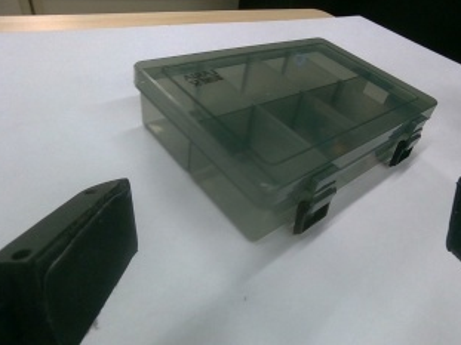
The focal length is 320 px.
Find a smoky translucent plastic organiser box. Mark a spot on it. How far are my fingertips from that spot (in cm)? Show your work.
Where the fingertips would meet: pixel (287, 188), depth ≈ 11.4 cm
Smoky translucent plastic organiser box: pixel (277, 117), depth ≈ 21.0 cm
Forward = object depth - fingertip depth = 21.0 - 11.4 = 9.6 cm
Right of the fingertips ≈ 0.2 cm
Down from the fingertips ≈ -4.0 cm
Straight-line distance = √(forward² + right² + down²) = √(9.6² + 0.2² + (-4.0)²) = 10.4 cm
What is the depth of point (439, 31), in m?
0.912
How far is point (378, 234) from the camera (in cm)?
20.3
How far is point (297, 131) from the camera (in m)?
0.211
